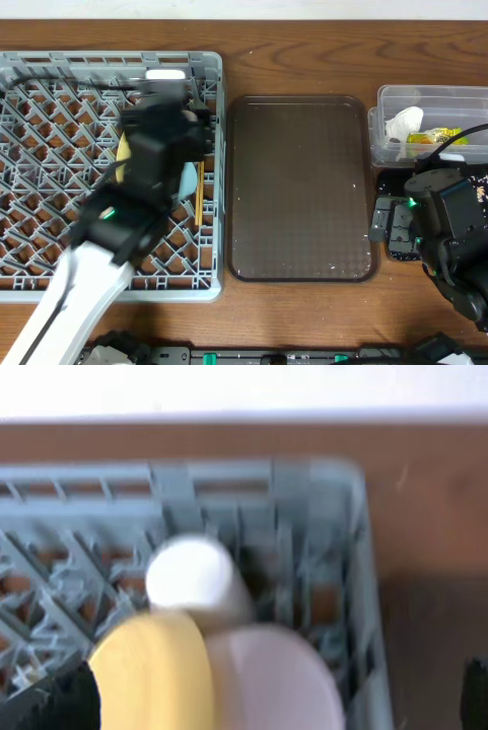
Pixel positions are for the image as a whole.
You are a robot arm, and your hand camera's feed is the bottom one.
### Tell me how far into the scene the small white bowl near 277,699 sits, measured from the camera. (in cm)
28.1 cm.

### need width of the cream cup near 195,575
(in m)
0.059 m.

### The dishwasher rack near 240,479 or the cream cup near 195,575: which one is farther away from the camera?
The dishwasher rack.

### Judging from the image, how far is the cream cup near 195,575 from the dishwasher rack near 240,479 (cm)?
9.9 cm.

